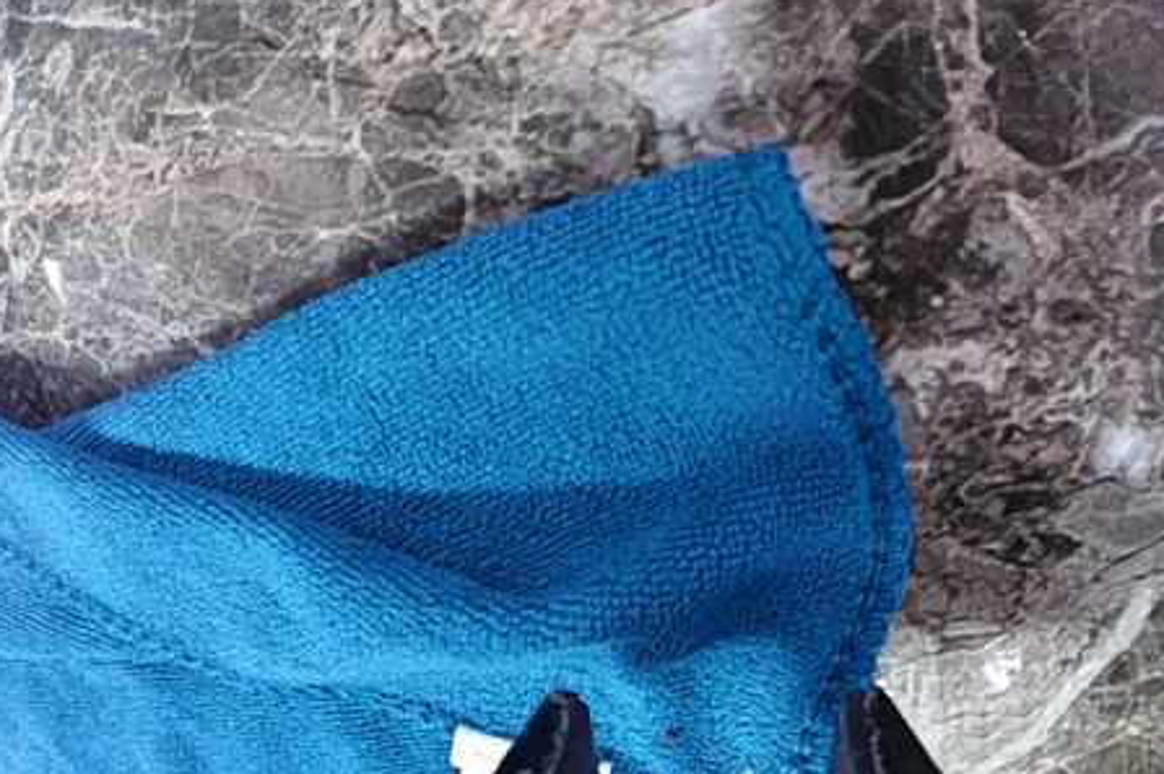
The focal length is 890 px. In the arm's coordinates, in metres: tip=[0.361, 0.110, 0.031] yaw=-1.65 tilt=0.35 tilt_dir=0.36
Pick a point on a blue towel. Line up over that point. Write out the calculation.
Blue towel: at (583, 453)
Where the gripper would land: (727, 687)
Gap right in the image ≈ -0.018 m
Gap up in the image ≈ 0.030 m
Image right, in the arm's axes = (cos(yaw), sin(yaw)) = (cos(-1.65), sin(-1.65)) = (-0.079, -0.997)
Image up, in the arm's axes = (-sin(yaw), cos(yaw)) = (0.997, -0.079)
Move = gap right × image right + gap up × image up = -0.018 × (-0.079, -0.997) + 0.030 × (0.997, -0.079) = (0.031, 0.016) m
New position = tip + move = (0.361, 0.110) + (0.031, 0.016) = (0.392, 0.126) m
Distance to move = √(0.031² + 0.016²) = 0.035 m
Lined up before the move (within 0.02 m)? 0.035 ≥ 0.02, so no
